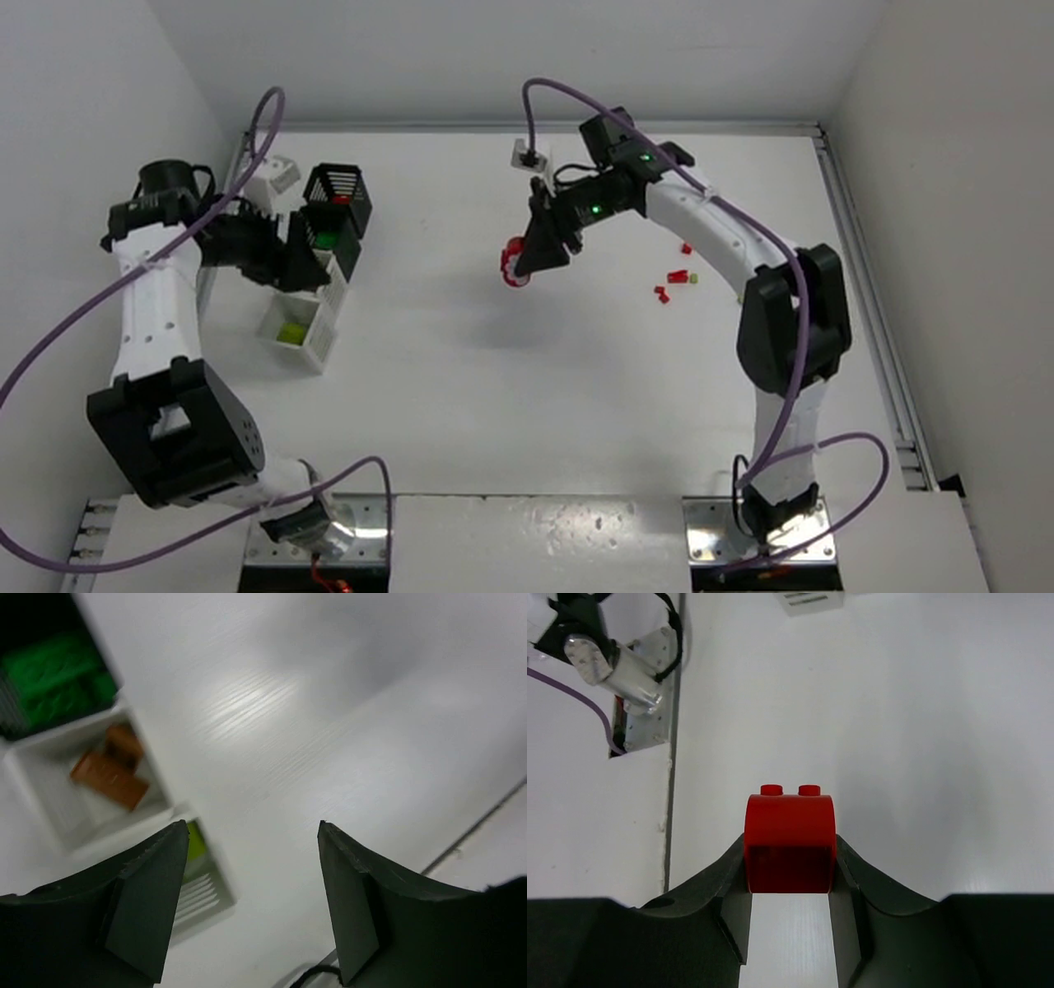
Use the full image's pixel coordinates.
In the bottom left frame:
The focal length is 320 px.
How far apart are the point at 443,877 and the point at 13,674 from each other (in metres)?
0.516

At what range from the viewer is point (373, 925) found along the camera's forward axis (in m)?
0.077

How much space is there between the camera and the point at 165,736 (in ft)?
1.047

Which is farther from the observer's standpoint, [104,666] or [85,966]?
[104,666]

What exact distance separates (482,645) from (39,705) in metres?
0.516

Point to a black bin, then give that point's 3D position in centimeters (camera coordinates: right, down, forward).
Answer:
(33,609), at (-15.4, -12.0, 21.1)

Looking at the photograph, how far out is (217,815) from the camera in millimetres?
340

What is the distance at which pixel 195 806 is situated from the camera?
33.3 centimetres

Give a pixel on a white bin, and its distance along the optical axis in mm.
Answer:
(58,816), 222 mm

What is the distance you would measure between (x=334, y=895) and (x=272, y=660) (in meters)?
0.288

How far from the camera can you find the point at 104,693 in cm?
26.9

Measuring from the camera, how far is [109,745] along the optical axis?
0.270m

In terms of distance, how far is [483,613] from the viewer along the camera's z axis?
1.387 ft

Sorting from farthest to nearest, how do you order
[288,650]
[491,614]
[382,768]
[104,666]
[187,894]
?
[491,614], [382,768], [288,650], [187,894], [104,666]

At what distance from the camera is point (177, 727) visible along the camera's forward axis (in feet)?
1.056

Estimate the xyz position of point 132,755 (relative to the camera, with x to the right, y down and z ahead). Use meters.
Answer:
(-0.112, -0.029, 0.268)

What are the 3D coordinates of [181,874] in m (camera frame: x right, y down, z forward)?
(-0.037, 0.037, 0.142)

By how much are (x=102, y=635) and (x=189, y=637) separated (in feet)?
0.258

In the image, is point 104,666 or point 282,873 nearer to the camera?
point 104,666
